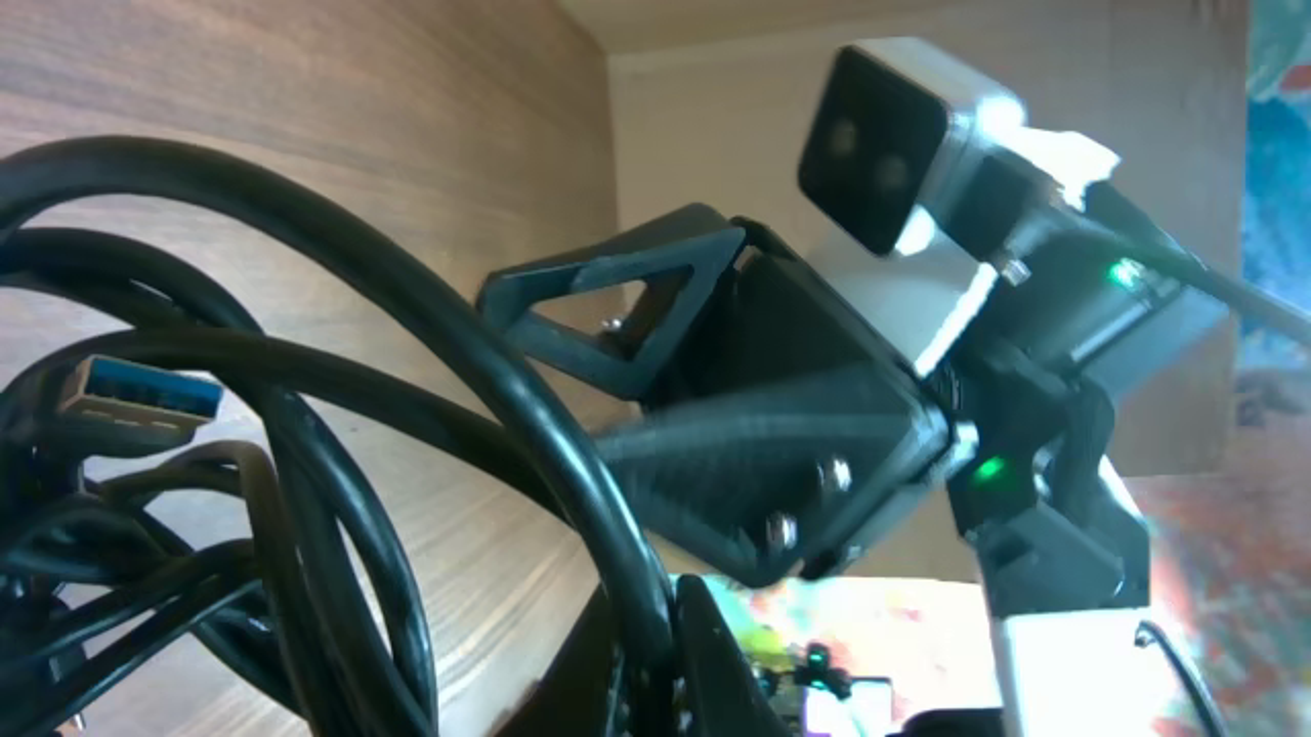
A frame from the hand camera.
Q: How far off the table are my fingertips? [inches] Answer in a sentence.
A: The fingertips are 10.9 inches off the table.
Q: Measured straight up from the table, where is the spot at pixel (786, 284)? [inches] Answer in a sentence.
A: The spot at pixel (786, 284) is 11.4 inches above the table.
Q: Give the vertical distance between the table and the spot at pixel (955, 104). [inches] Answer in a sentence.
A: Measured up from the table, the spot at pixel (955, 104) is at 13.0 inches.
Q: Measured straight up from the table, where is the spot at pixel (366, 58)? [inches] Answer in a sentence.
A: Relative to the table, the height of the spot at pixel (366, 58) is 0.0 inches.
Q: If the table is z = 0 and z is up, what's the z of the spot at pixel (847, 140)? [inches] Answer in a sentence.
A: Relative to the table, the height of the spot at pixel (847, 140) is 12.1 inches.
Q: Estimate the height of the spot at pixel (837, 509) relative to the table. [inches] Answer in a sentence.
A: Measured up from the table, the spot at pixel (837, 509) is at 11.9 inches.
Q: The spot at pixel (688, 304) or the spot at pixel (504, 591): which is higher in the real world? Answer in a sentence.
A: The one that's higher is the spot at pixel (688, 304).
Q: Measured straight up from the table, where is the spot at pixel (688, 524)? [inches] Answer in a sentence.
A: The spot at pixel (688, 524) is 10.6 inches above the table.
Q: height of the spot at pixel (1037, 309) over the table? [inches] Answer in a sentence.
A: Relative to the table, the height of the spot at pixel (1037, 309) is 14.4 inches.
